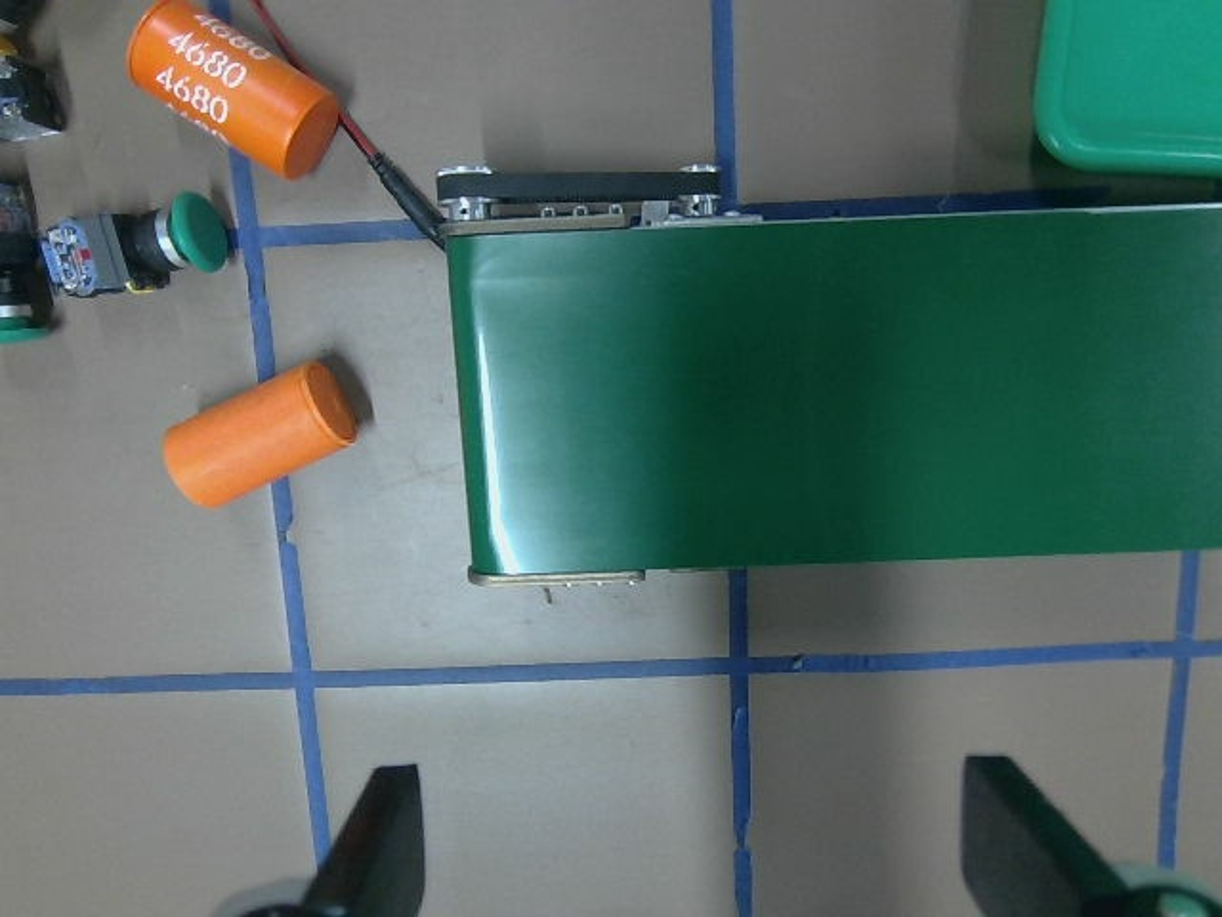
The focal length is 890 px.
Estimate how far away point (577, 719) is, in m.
0.49
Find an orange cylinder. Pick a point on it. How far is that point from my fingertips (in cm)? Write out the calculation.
Where the fingertips would meet: at (684, 779), depth ~ 16.0 cm
Orange cylinder: at (193, 62), depth ~ 39.0 cm
Ahead = object depth - fingertip depth = 39.0 - 16.0 = 23.0 cm
Right of the fingertips ~ -19.9 cm
Down from the fingertips ~ -23.4 cm
Total distance = sqrt(ahead**2 + right**2 + down**2) = sqrt(23.0**2 + (-19.9)**2 + (-23.4)**2) = 38.4 cm
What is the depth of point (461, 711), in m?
0.49
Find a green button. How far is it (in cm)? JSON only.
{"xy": [197, 230], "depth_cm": 42.1}
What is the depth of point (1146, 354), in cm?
37.9
